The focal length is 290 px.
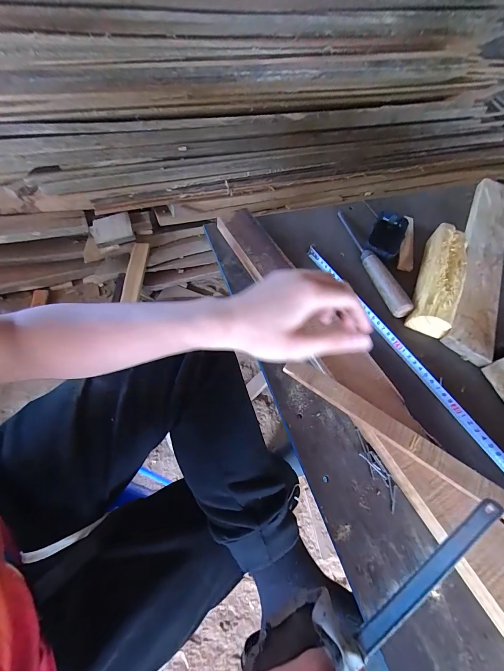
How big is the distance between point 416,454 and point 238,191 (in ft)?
3.873

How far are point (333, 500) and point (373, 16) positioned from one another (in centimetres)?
157.2

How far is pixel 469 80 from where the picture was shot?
1.199m

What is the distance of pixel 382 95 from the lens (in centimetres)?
115.5

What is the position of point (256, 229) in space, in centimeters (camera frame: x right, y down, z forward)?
(0.7, -16.7, 46.3)

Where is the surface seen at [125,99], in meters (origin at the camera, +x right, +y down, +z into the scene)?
(-0.467, -0.870, 1.084)

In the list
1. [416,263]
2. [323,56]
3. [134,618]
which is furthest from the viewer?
[323,56]

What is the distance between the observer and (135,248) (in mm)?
1173

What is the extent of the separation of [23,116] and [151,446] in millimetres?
1242

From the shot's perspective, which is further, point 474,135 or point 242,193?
point 474,135

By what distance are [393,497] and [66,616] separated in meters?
0.387

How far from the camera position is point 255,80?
1067mm

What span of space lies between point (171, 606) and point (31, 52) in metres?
1.507

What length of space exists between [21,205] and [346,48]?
144.1 centimetres

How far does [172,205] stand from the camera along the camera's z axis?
3.874ft

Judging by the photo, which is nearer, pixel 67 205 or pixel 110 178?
pixel 110 178

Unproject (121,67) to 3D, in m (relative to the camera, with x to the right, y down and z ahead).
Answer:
(-0.448, -0.917, 1.005)

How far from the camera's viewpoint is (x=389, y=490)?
0.310 metres

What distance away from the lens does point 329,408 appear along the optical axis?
34.9 centimetres

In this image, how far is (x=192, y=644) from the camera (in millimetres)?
763

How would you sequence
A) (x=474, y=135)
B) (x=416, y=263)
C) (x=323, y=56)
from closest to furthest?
(x=416, y=263) → (x=323, y=56) → (x=474, y=135)

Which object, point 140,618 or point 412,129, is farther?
point 412,129

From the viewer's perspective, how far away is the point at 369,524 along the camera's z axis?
292 mm
